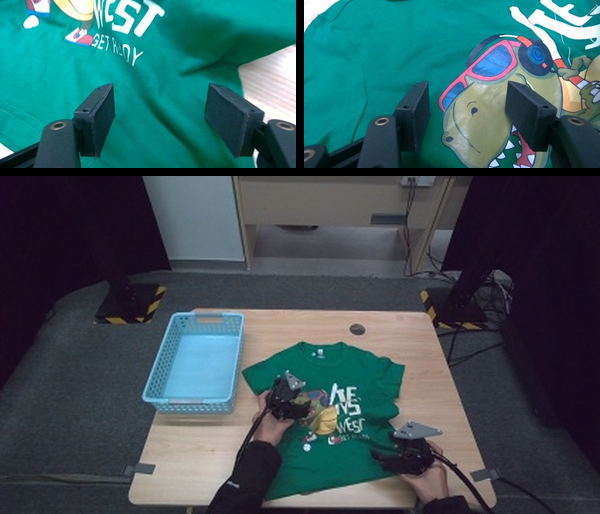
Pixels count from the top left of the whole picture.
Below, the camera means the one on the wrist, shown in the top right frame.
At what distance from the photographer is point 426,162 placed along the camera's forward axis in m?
0.098

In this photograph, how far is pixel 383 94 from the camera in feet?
0.411

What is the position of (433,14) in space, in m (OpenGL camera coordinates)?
(-0.020, 0.076, -0.165)

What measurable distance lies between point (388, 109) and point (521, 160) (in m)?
0.102

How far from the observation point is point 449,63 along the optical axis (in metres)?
0.137

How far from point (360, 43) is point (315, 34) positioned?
1.95 inches

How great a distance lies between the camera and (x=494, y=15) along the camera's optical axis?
0.163m

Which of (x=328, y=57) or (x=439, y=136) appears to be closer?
(x=439, y=136)

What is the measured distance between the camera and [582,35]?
0.142 m

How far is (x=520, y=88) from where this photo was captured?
0.288 ft

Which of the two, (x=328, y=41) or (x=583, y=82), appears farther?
(x=328, y=41)

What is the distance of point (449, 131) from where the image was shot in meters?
0.105

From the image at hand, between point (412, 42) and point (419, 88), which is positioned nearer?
point (419, 88)

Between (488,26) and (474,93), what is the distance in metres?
0.081

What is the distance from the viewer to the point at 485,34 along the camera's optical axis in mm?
155

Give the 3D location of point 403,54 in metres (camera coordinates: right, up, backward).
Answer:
(-0.045, 0.028, -0.143)

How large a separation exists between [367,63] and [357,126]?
2.34 inches
